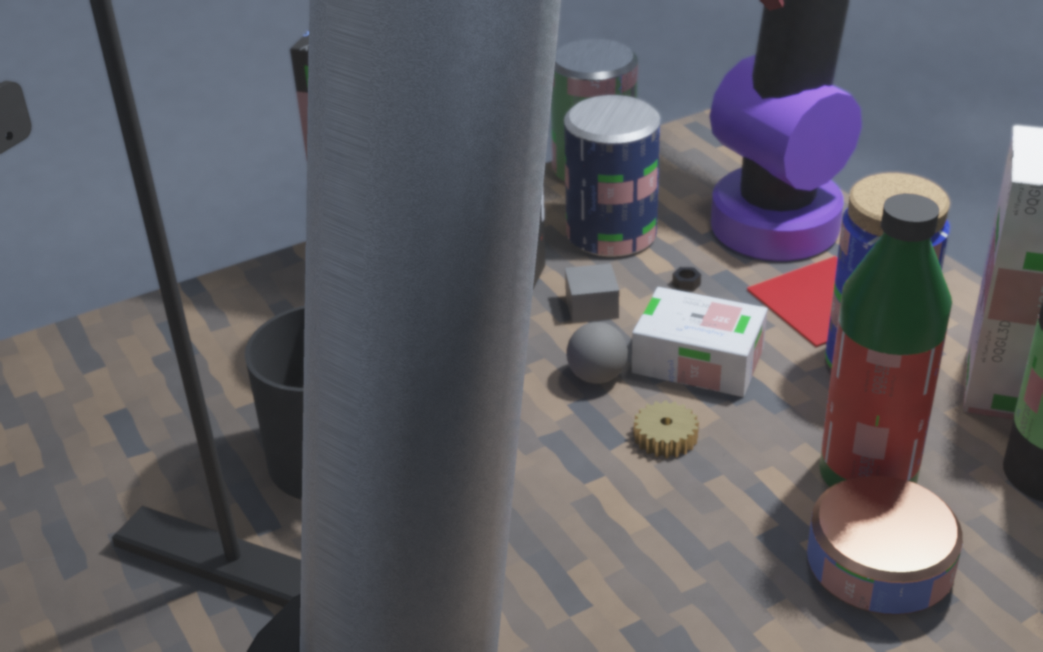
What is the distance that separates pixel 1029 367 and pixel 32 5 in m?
3.719

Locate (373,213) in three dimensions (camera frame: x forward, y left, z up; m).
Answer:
(0.396, 0.045, 0.034)

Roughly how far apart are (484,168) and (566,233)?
26.77 inches

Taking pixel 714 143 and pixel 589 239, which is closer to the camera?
pixel 589 239

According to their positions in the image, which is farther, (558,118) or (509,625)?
(558,118)

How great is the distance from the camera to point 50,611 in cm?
76.9

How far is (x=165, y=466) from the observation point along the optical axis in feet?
2.847

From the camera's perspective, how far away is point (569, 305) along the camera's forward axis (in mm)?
989

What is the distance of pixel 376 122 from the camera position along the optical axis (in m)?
0.384

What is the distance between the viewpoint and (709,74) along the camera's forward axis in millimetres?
3370

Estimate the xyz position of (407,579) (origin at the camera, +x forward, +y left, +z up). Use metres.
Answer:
(0.452, 0.039, -0.087)

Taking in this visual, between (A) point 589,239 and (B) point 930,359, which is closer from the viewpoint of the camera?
(B) point 930,359

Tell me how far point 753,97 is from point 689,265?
139 millimetres

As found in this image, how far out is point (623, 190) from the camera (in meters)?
1.008

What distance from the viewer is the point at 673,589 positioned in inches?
30.14

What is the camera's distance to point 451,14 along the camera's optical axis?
1.209 feet

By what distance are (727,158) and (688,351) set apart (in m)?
0.327
